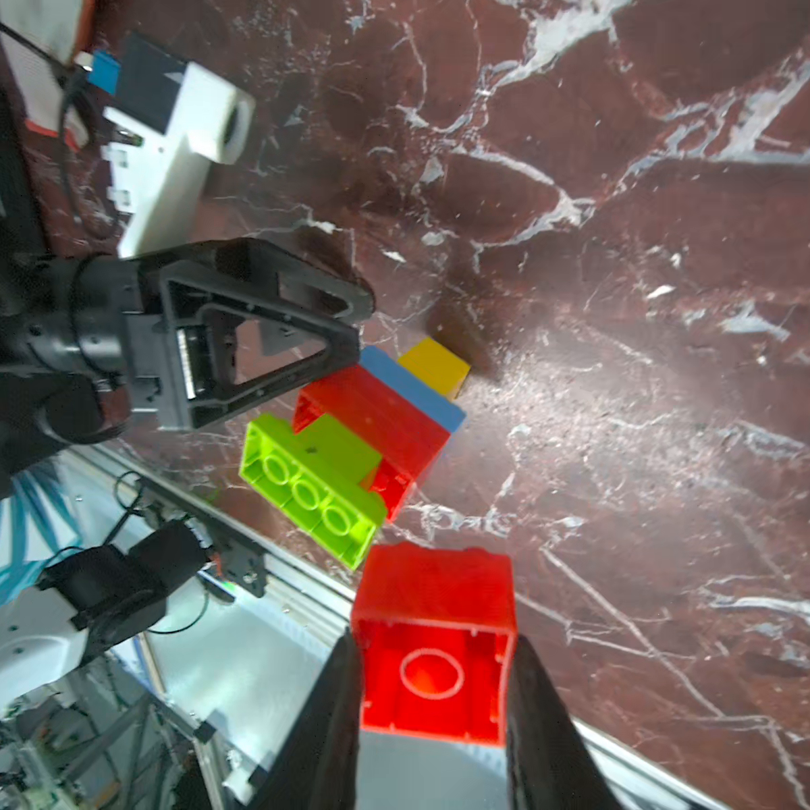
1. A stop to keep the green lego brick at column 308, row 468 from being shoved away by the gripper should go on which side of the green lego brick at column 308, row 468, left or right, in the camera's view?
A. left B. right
A
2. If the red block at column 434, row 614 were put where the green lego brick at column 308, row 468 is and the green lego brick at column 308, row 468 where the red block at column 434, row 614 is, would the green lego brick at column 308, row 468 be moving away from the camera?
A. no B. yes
A
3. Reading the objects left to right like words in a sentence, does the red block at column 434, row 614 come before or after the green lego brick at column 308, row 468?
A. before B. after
B
